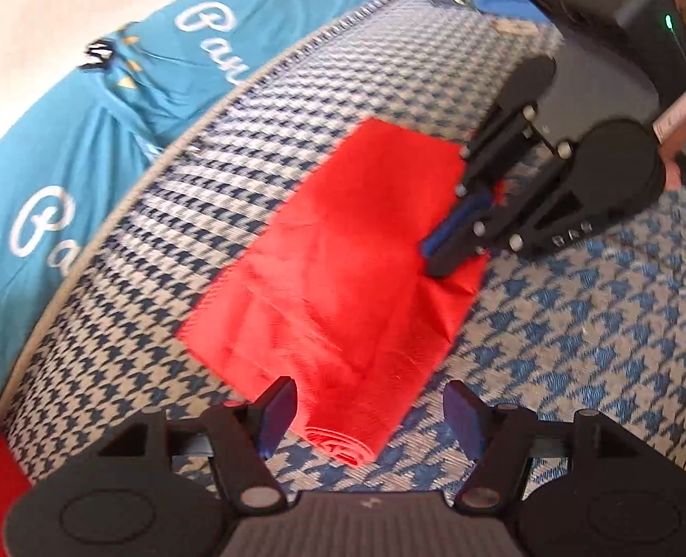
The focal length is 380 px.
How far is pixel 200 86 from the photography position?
39.9 centimetres

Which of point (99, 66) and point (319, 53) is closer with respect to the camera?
point (99, 66)

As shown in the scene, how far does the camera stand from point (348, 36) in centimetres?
48.5

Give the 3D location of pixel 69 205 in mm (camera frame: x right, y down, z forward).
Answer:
(-288, -80, 312)

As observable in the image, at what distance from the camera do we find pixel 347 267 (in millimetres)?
229

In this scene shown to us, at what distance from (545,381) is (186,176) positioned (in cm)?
36.8

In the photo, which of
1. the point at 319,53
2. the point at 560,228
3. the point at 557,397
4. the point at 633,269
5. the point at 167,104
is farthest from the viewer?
the point at 319,53

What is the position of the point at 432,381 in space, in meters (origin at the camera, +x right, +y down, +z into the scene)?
(0.049, 0.057, 0.199)

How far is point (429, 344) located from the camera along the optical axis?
20.4 cm

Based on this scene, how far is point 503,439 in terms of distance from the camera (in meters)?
0.08

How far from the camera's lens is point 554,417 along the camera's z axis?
165 mm

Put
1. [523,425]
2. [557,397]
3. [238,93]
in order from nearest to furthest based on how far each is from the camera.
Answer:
[523,425]
[557,397]
[238,93]

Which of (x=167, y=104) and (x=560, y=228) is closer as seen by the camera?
(x=560, y=228)

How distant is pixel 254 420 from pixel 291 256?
0.447ft

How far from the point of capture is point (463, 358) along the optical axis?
201mm

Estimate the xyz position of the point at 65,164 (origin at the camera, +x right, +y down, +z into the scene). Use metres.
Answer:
(-0.293, -0.123, 0.300)

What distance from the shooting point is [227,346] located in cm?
20.7

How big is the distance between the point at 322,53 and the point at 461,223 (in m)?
0.40

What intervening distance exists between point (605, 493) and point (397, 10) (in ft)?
2.31

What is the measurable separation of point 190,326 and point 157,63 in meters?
0.34

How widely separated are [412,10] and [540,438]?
67.5 centimetres

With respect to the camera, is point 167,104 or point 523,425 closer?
point 523,425

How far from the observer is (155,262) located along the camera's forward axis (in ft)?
0.99
